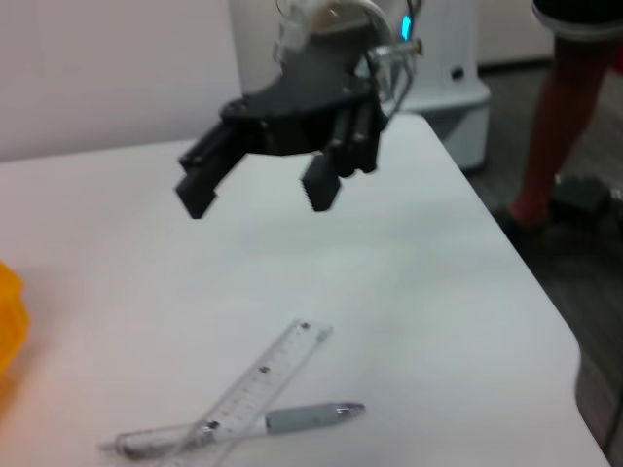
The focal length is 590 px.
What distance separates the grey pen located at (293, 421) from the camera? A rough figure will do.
Depth: 13 in.
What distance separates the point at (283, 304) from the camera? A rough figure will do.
Depth: 17 in.
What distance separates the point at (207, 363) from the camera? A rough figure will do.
Depth: 15 in.
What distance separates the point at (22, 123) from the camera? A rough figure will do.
Depth: 27 in.
